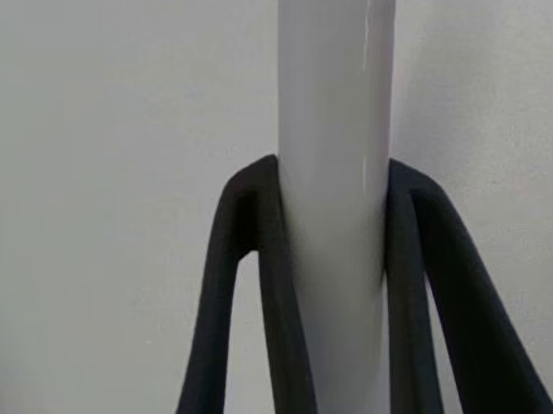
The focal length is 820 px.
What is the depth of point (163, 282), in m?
0.187
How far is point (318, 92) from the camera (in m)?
0.112
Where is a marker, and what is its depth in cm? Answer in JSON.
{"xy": [338, 76], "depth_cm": 11.1}
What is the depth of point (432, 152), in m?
0.186
